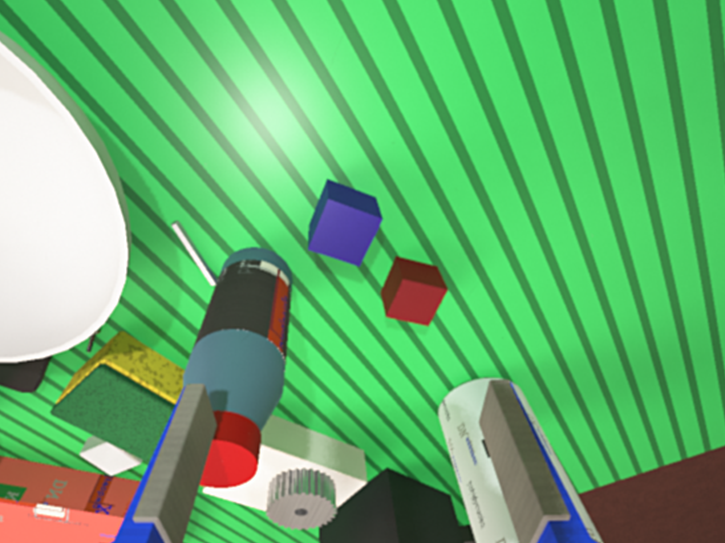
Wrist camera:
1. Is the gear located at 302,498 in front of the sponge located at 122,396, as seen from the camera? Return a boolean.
False
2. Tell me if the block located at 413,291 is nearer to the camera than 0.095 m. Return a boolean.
False
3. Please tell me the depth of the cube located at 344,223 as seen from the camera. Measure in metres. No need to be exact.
0.21 m.
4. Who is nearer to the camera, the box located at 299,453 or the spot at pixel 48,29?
The spot at pixel 48,29.
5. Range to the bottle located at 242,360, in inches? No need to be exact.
7 in.
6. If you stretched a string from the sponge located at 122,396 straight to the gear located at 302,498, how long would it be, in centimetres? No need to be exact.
15 cm.
